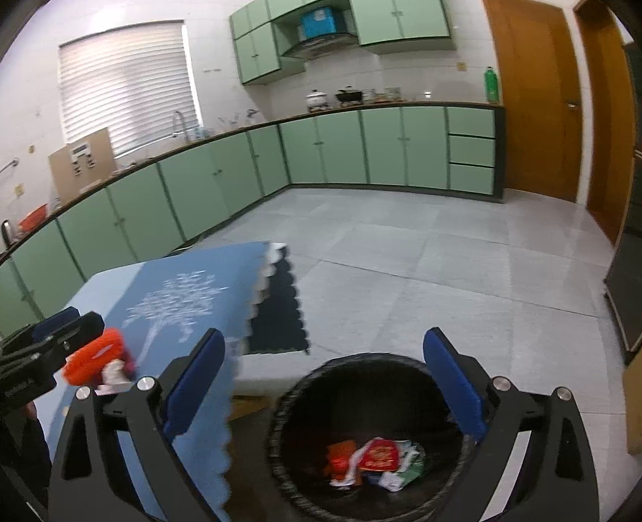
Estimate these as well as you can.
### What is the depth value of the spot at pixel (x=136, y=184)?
Maybe 137.2 cm.

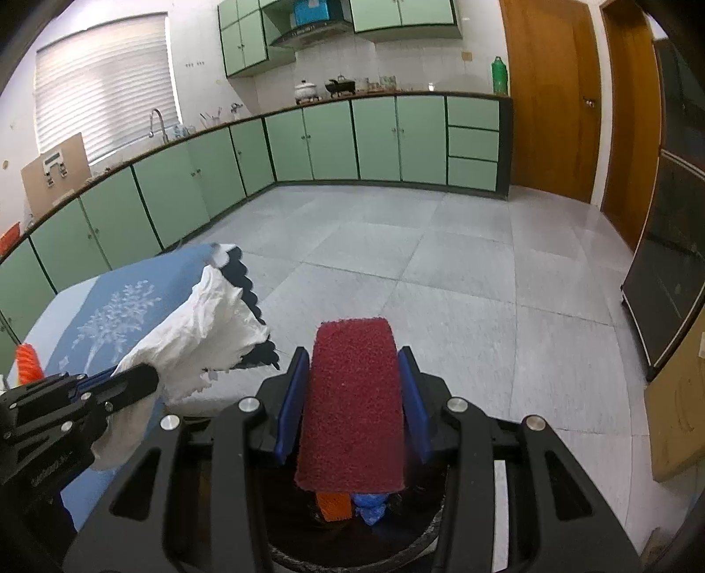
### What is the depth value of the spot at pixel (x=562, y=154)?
Maybe 156.5 cm.

